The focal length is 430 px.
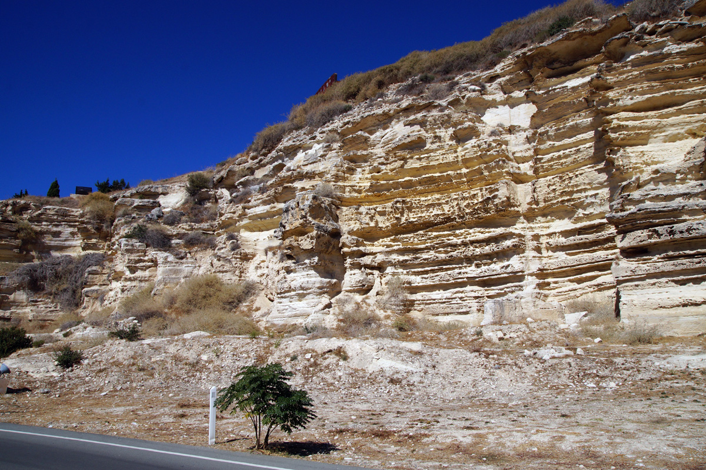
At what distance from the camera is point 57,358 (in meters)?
11.7

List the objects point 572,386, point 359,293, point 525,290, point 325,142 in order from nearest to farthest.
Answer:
point 572,386, point 525,290, point 359,293, point 325,142

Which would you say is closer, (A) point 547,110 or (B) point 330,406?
(B) point 330,406

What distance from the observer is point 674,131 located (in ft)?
38.2

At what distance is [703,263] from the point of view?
30.8ft

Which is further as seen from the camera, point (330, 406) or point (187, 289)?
point (187, 289)

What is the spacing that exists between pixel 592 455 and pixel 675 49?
40.9 feet

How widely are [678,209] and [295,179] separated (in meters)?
13.3

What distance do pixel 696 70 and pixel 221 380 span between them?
15385 millimetres

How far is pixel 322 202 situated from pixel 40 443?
1127cm

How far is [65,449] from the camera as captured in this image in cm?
550

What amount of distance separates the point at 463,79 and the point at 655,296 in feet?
36.5

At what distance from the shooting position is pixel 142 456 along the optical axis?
5.12 m

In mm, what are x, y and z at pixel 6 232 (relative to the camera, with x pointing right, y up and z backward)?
(-17752, 151, -21891)

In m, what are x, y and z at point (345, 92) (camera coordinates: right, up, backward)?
(-0.40, 7.85, -23.44)

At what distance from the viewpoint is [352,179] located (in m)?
17.0

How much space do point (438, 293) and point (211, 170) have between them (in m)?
18.1

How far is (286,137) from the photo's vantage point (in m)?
21.8

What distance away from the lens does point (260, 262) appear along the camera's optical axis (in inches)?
755

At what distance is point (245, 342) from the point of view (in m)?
12.4

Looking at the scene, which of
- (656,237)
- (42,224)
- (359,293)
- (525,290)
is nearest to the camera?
(656,237)

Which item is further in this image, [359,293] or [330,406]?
[359,293]

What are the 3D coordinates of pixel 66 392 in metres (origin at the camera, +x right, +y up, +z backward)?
(-7.12, -3.91, -10.62)
